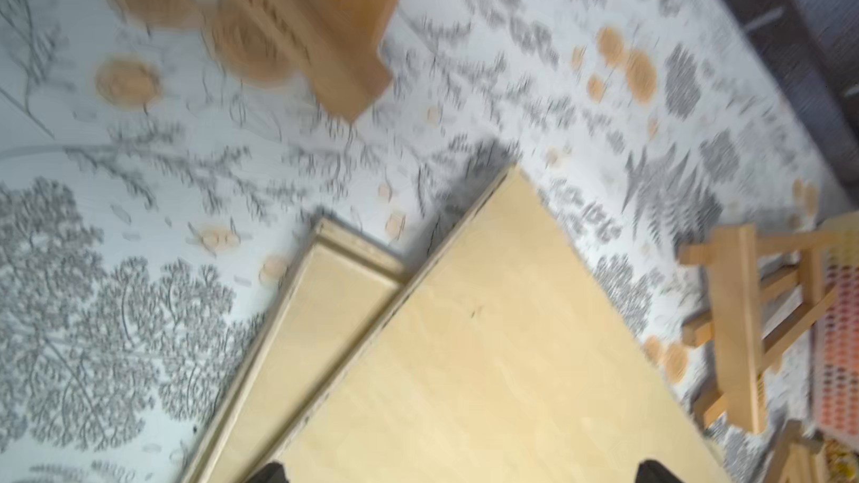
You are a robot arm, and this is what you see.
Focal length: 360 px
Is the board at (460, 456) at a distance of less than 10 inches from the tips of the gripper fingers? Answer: Yes
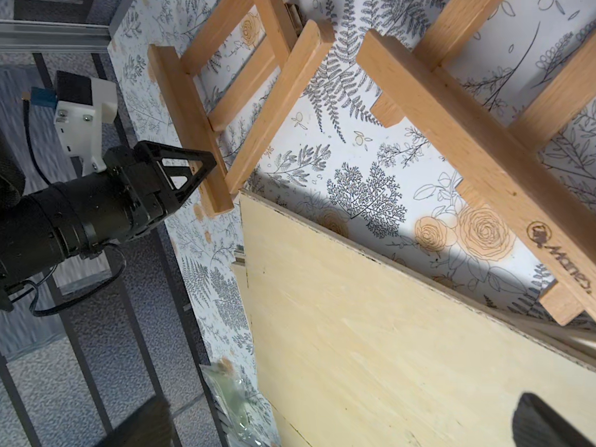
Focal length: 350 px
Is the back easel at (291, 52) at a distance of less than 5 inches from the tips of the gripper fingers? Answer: No
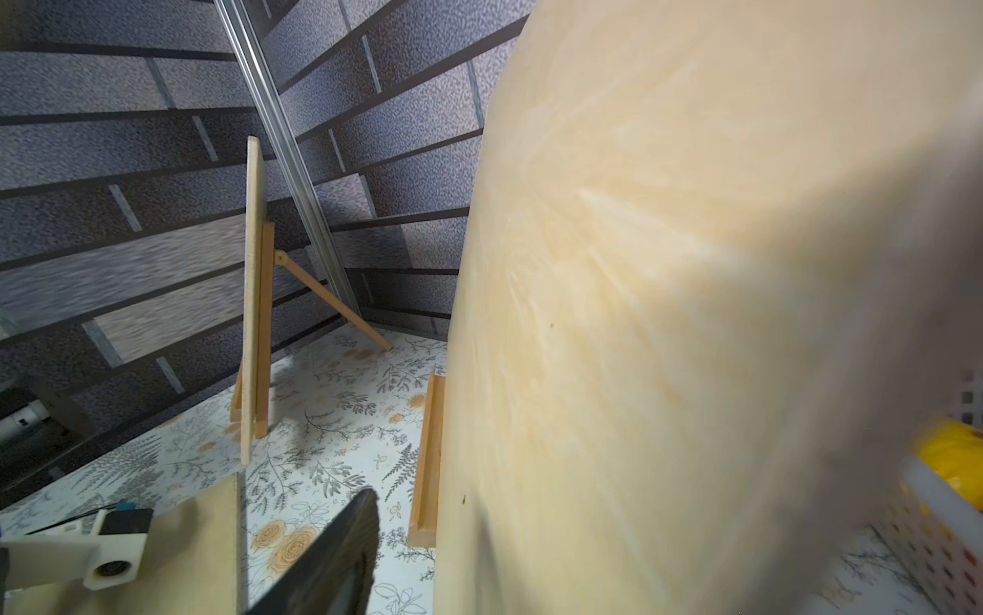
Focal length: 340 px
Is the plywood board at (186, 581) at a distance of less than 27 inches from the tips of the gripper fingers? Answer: Yes
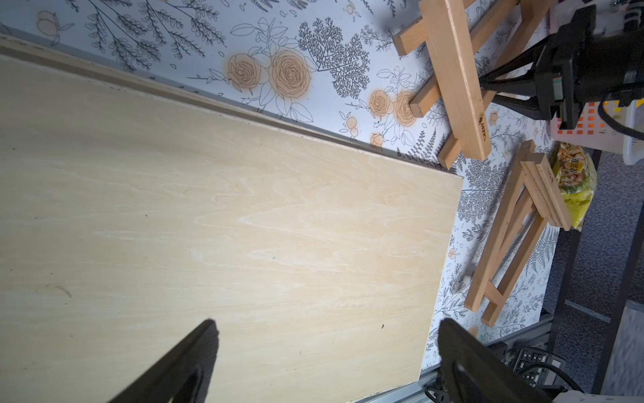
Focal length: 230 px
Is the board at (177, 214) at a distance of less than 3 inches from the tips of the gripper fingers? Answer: No
